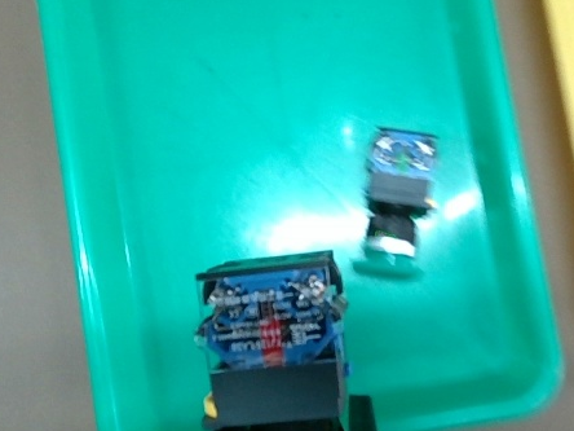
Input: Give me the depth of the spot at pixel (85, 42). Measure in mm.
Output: 315 millimeters.
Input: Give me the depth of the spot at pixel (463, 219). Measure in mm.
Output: 282 millimeters.
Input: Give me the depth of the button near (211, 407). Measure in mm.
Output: 122 millimeters.
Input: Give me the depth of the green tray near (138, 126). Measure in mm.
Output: 313 millimeters.
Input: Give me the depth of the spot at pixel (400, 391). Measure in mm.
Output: 275 millimeters.
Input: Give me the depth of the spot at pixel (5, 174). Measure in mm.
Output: 322 millimeters.
